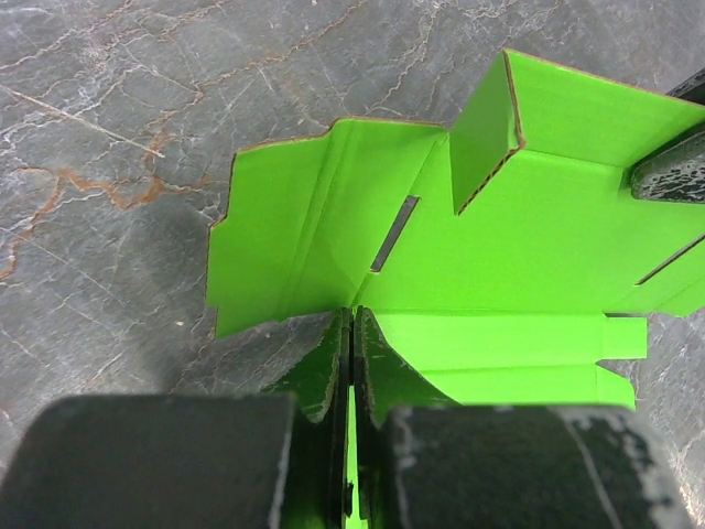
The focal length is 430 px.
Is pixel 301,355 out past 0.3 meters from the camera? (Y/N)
N

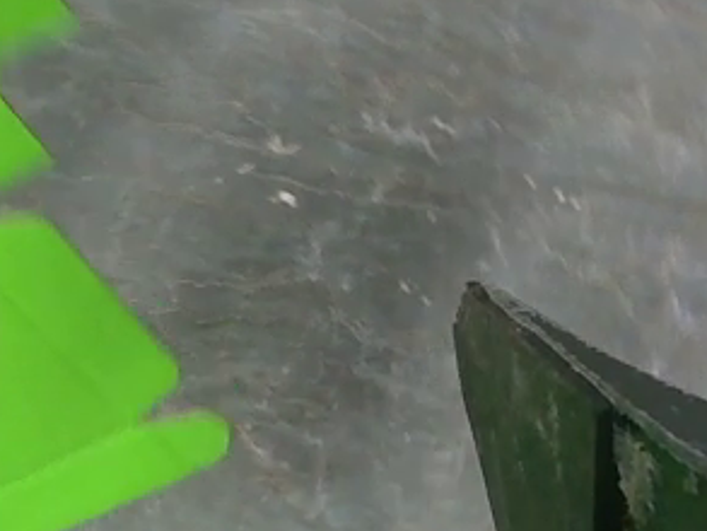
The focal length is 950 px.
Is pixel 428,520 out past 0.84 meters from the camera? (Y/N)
N

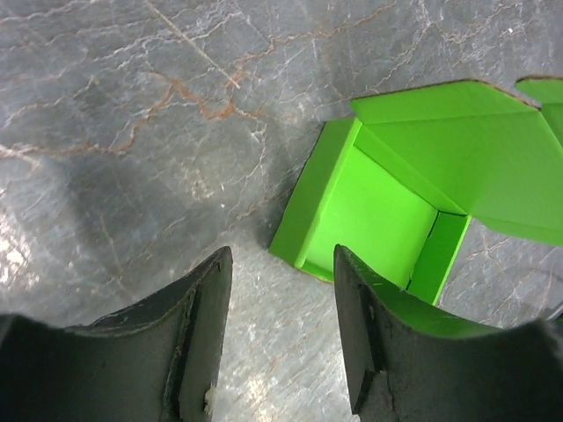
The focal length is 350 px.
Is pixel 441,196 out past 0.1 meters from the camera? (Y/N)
Y

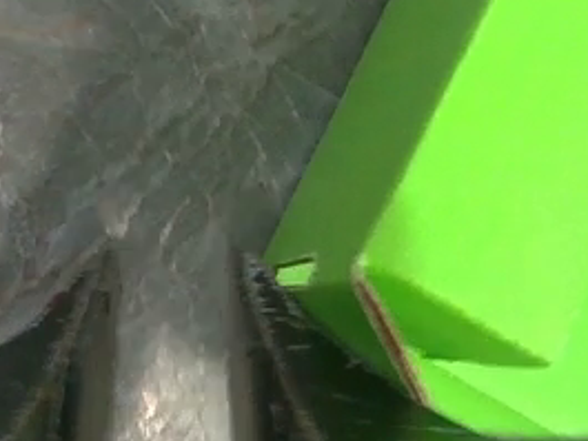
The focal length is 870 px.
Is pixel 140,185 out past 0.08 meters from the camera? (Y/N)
Y

